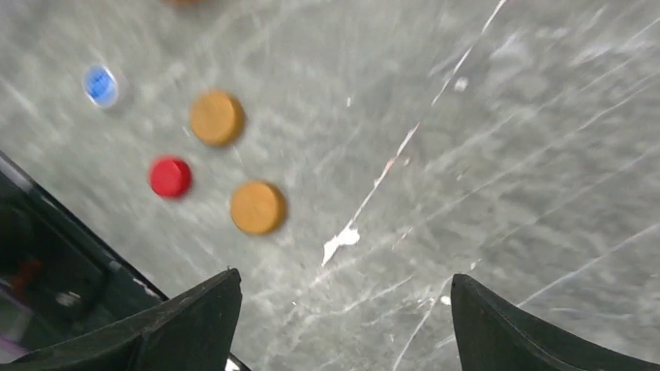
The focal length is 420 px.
Prompt: Not the pixel distance, the real one: how far is the red cap near (171, 173) from the gold-orange cap near (259, 201)? Give it in centimetres. Roughly is fine.
Response: Approximately 8 cm.

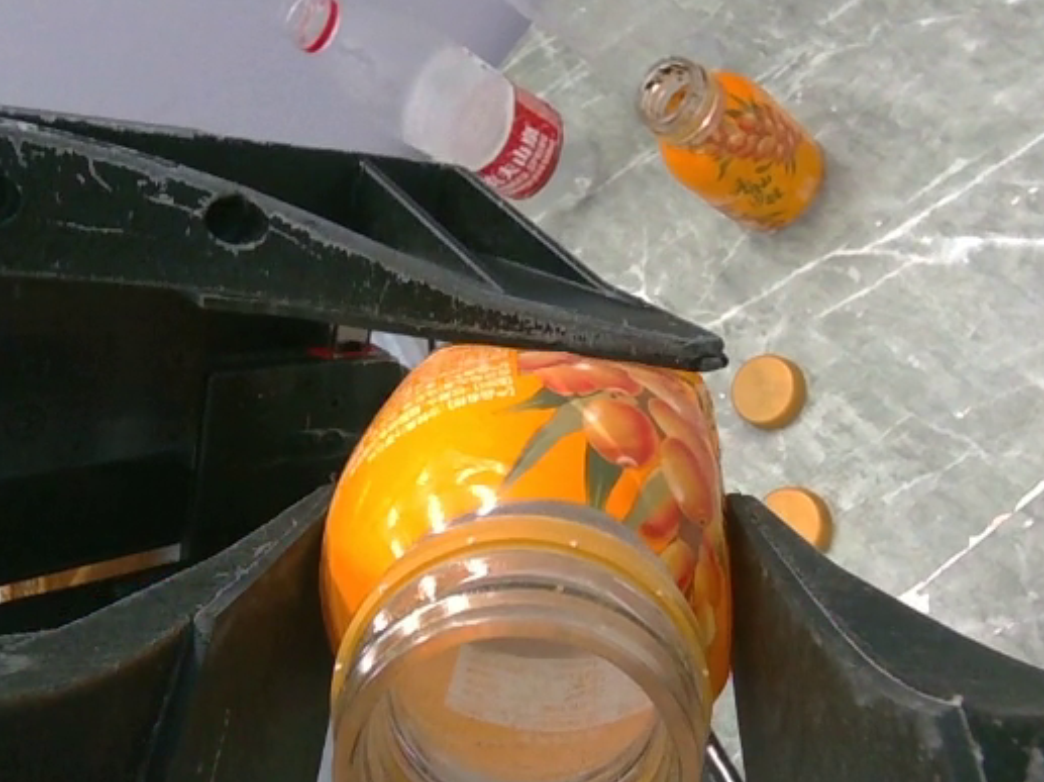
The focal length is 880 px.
Prompt: Not the pixel distance, the real one: how far is the orange bottle near (524, 572) from the gold-orange cap near (768, 388)? Give it in centimetres. Roughly is fine.
Response: Approximately 39 cm.

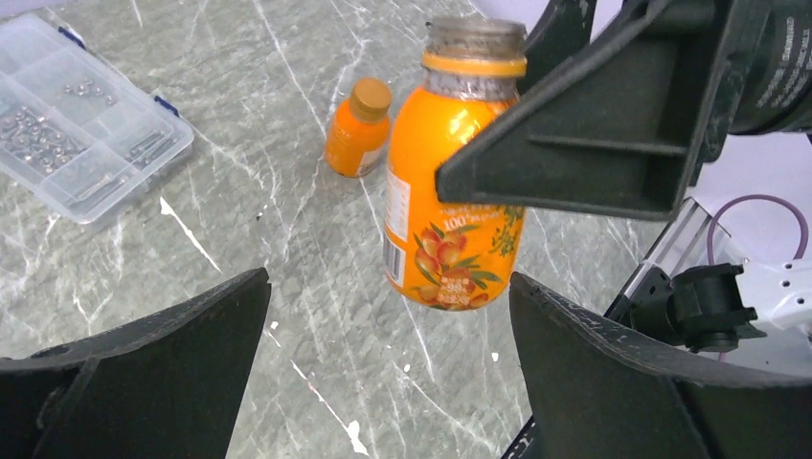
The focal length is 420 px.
Prompt: Not the pixel distance, the real one: how far is the cap near (371, 98) from the bottle near (359, 126)? Give it in centimetres. Roughly is fine.
Response: Approximately 3 cm.

